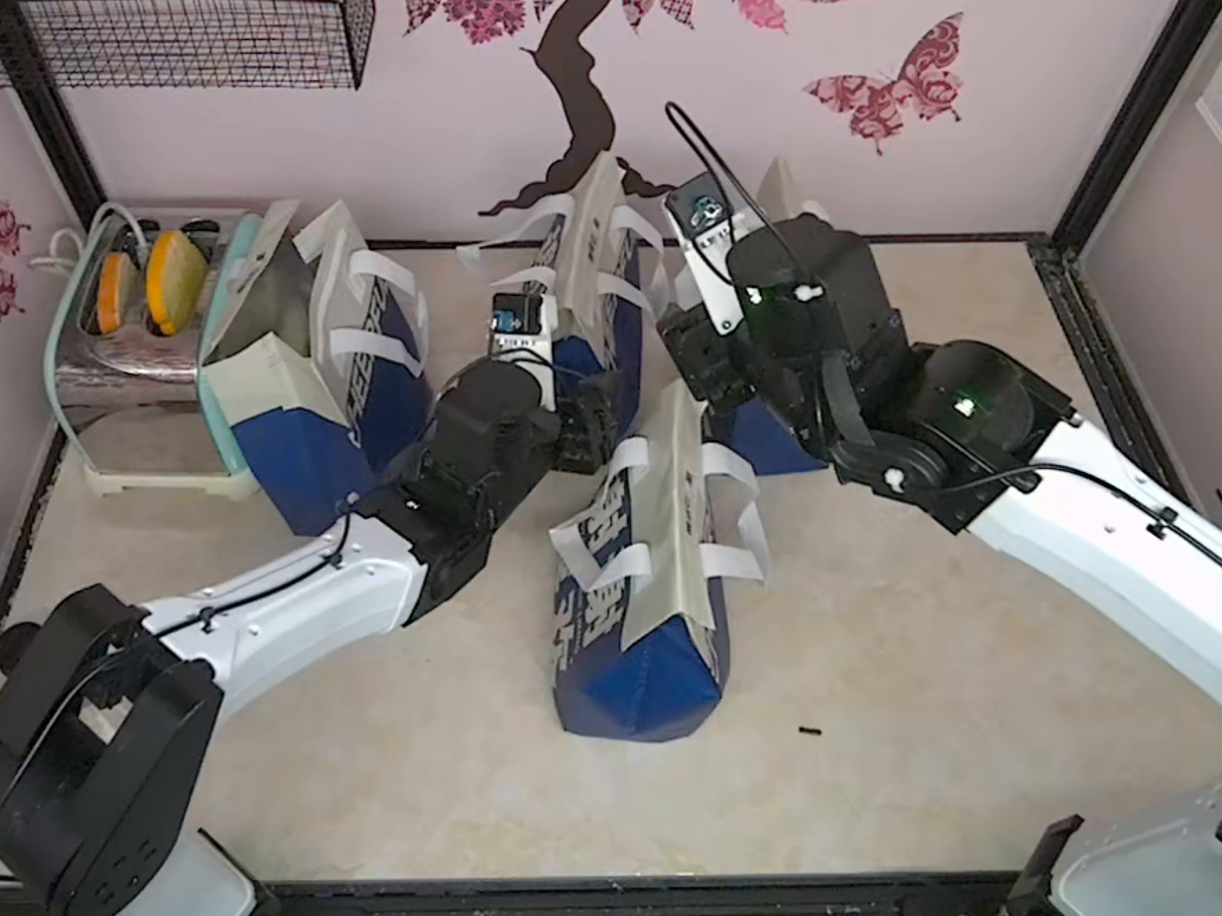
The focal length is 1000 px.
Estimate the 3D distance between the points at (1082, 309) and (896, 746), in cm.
65.5
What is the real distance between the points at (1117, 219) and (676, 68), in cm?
56.8
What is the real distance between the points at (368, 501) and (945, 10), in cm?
80.2
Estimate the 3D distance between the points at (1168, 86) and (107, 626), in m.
1.129
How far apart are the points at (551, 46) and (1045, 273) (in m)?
0.666
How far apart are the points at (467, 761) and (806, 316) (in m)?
0.553
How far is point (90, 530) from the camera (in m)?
0.997
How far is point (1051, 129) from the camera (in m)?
1.160
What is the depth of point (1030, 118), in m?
1.155
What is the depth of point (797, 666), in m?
0.906
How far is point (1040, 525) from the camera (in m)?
0.452
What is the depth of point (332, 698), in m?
0.909
